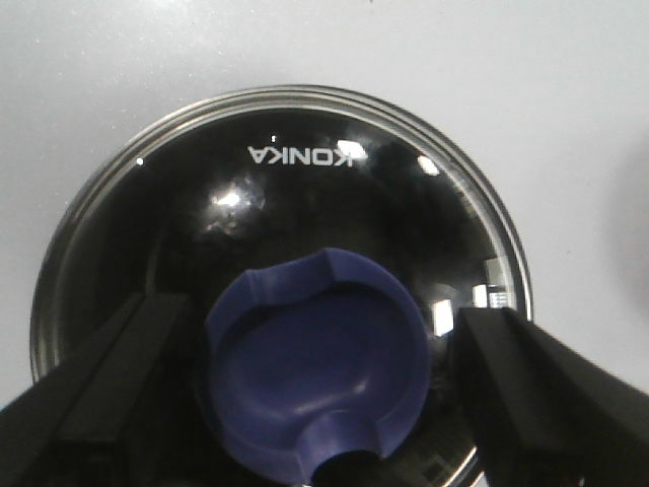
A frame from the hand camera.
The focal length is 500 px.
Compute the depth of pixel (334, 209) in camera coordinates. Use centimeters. 16.7
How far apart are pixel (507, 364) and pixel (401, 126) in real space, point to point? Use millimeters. 104
